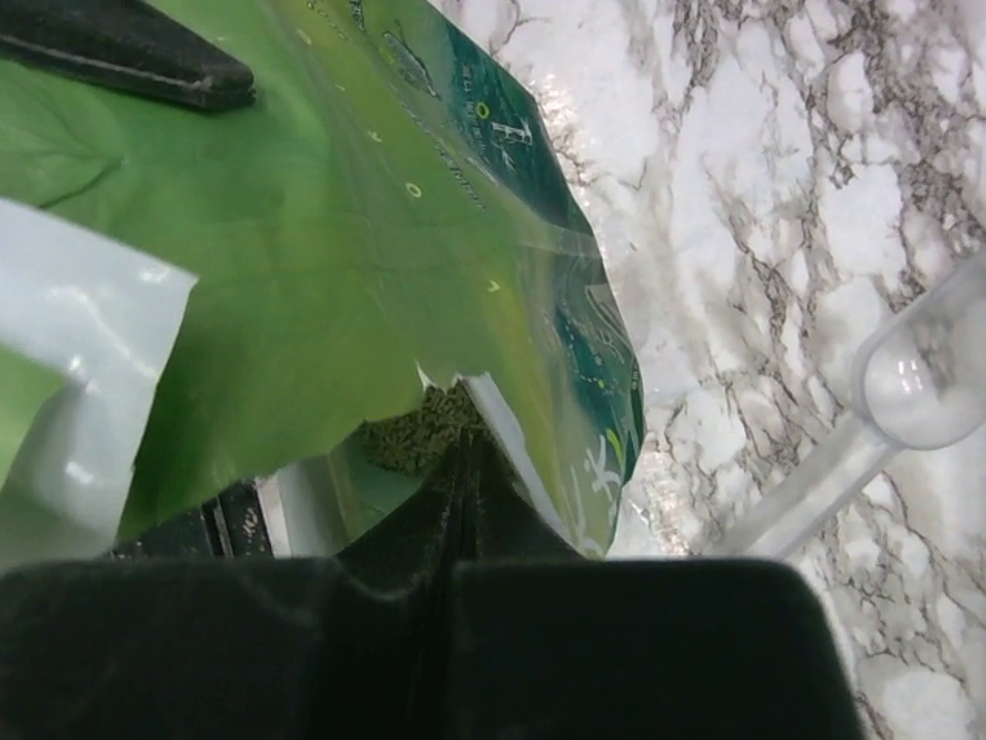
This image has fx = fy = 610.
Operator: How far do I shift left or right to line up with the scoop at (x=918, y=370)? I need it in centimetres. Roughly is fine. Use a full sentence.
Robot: The left/right gap between the gripper fingers and the scoop at (x=918, y=370) measures 22 cm to the right.
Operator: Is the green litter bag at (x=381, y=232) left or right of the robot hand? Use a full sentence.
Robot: To bring the tool in line with the green litter bag at (x=381, y=232), nudge it left.
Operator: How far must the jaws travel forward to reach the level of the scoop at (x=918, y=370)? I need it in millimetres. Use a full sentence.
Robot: Measured along the approach axis, the fingertips are short of the scoop at (x=918, y=370) by 117 mm.
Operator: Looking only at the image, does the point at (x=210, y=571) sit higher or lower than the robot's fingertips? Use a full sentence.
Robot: The point at (x=210, y=571) is lower in the image.
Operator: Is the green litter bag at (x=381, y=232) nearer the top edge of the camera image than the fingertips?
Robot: Yes.
